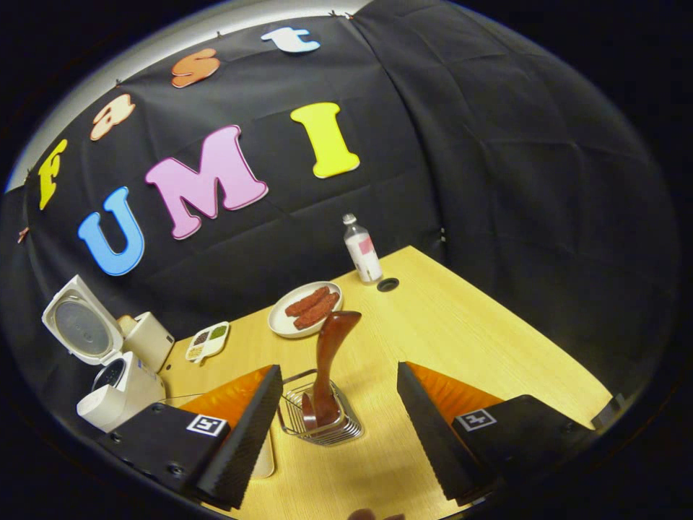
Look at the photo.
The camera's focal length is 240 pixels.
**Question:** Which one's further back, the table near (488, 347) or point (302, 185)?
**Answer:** Point (302, 185)

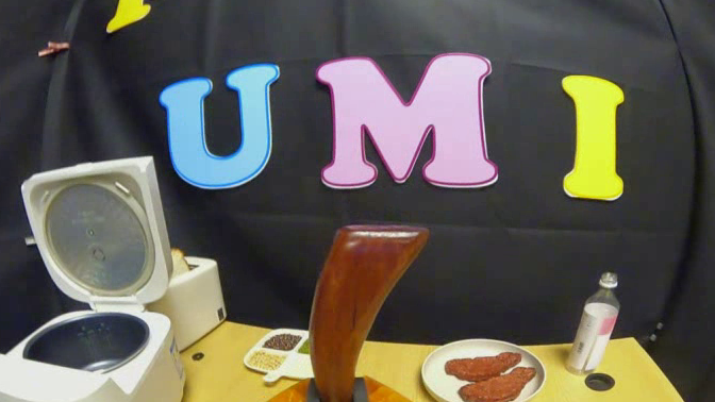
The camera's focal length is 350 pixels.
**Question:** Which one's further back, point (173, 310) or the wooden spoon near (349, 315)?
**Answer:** Point (173, 310)

